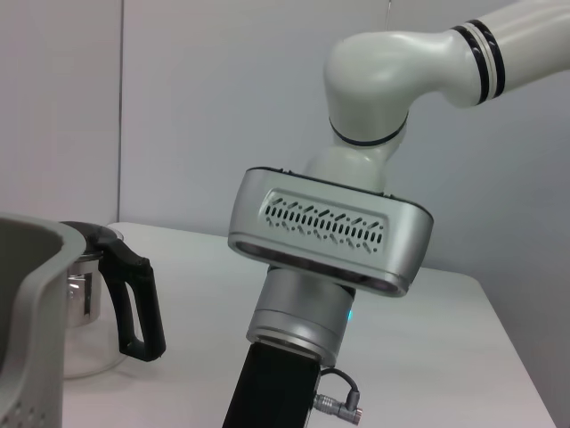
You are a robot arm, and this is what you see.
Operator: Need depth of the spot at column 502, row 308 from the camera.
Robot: The spot at column 502, row 308 sits about 34 inches away.
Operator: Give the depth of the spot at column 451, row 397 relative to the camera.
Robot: Estimated at 20 inches.
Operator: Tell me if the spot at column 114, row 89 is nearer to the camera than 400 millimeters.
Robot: no
